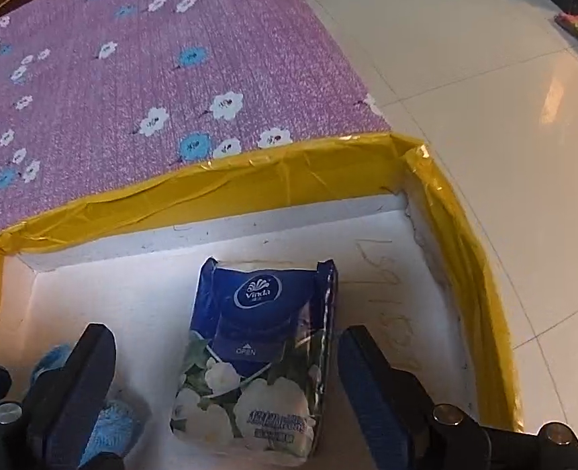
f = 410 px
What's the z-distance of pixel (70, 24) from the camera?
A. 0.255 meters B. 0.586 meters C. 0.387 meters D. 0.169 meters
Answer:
C.
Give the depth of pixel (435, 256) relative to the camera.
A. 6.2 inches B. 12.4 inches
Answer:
A.
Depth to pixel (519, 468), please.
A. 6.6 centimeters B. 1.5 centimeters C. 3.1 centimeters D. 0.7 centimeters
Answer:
A.
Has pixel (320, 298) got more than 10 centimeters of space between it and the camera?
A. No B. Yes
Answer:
B.
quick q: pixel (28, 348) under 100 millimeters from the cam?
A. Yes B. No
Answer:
B.
